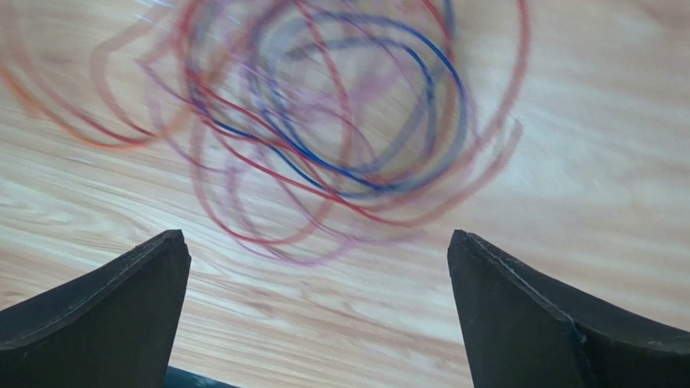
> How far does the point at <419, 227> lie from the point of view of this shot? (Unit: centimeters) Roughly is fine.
26 centimeters
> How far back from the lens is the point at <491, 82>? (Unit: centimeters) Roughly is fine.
24 centimeters
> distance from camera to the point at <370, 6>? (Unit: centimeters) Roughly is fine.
24 centimeters
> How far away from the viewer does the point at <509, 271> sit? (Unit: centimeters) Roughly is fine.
11 centimeters
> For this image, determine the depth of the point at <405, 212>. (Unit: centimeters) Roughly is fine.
26 centimeters
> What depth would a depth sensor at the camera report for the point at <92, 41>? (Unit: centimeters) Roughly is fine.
26 centimeters
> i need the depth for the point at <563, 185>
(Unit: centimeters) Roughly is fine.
25 centimeters
